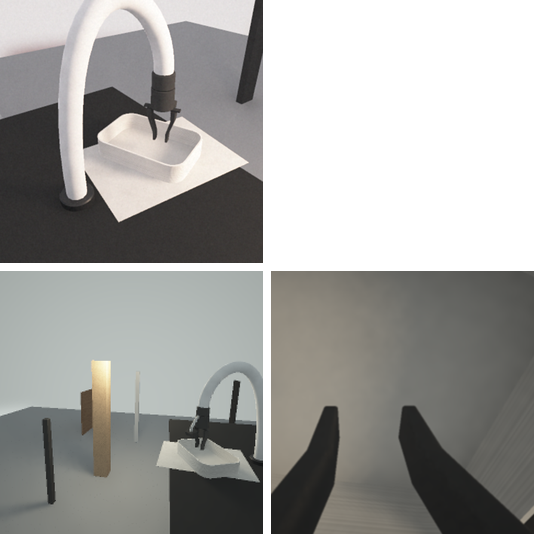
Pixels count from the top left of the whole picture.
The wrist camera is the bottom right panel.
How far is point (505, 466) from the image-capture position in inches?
6.47

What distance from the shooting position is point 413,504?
0.193 meters

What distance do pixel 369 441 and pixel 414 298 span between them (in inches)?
4.42

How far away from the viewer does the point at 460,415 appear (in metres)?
0.172

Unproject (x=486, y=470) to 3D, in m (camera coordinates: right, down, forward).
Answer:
(0.065, 0.056, 0.180)

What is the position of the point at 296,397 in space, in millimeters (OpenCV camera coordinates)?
(-80, -4, 135)

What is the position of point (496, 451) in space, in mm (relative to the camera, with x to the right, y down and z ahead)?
(70, 38, 173)

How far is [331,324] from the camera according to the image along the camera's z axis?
11.7 centimetres

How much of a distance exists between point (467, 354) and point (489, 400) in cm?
4.5

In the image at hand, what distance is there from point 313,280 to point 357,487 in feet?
0.570

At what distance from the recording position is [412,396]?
0.154 m

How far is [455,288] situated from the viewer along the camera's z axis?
0.408ft

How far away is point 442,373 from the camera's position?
0.150 metres

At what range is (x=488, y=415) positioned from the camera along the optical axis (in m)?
0.177

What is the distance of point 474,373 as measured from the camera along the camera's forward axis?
0.155 metres
